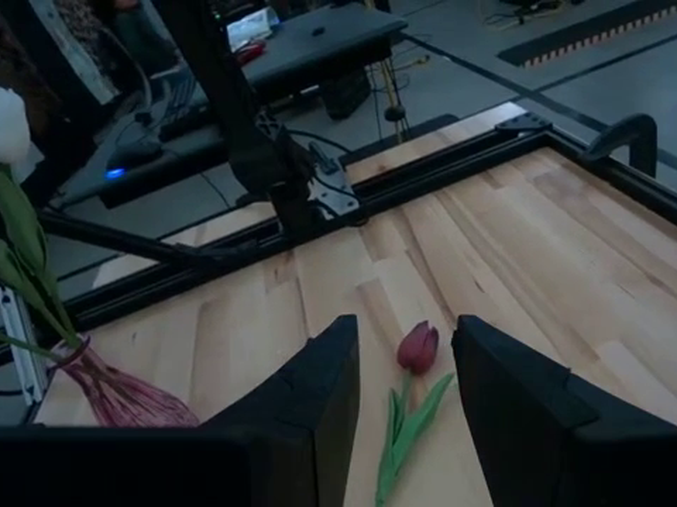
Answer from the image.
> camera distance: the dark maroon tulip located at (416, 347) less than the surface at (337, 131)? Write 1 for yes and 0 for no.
1
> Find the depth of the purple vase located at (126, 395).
38.5 centimeters
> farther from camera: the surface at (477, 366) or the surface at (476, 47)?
the surface at (476, 47)
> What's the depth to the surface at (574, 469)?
5.6 centimeters
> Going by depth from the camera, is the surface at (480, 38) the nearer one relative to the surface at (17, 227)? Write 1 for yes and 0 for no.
0
